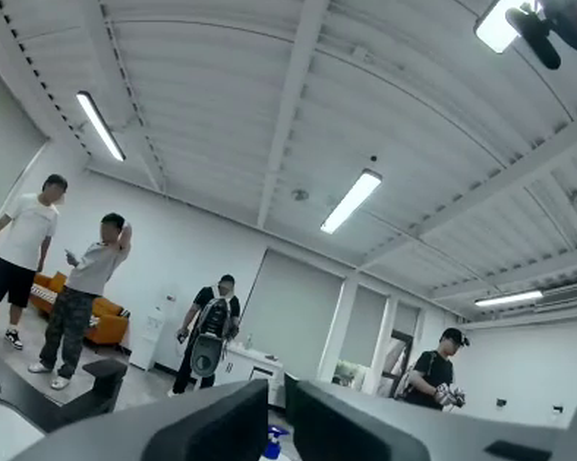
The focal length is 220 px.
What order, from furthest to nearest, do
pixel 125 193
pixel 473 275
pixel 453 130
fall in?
pixel 125 193
pixel 473 275
pixel 453 130

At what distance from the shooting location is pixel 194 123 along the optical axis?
2.345 metres

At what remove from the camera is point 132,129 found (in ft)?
7.887

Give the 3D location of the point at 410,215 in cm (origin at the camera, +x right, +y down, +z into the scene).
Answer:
(147.3, -21.9, 253.7)

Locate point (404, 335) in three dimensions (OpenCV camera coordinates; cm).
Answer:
(231.0, 196.6, 369.2)

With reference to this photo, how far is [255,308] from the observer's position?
3309mm

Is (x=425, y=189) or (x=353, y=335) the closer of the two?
(x=425, y=189)

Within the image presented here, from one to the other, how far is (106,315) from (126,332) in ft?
1.812

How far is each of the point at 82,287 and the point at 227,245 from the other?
2.376 metres

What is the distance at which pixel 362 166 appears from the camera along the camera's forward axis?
221.4 centimetres

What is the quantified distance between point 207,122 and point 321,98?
1253 millimetres

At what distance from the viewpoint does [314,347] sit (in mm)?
3257

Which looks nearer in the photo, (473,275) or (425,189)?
(425,189)

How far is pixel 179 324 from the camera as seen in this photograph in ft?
9.437

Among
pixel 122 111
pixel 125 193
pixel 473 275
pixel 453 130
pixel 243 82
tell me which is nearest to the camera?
pixel 453 130

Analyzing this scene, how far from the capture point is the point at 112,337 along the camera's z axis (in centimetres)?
234.3

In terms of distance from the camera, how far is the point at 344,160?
2.230 meters

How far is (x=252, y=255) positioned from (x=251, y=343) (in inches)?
56.64

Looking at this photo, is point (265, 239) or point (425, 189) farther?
point (265, 239)

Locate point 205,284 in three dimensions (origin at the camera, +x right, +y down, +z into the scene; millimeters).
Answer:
(-1302, 819, 3244)

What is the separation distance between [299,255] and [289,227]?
52.5cm

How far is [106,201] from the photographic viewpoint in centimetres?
332.2

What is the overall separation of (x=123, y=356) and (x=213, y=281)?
5.806ft
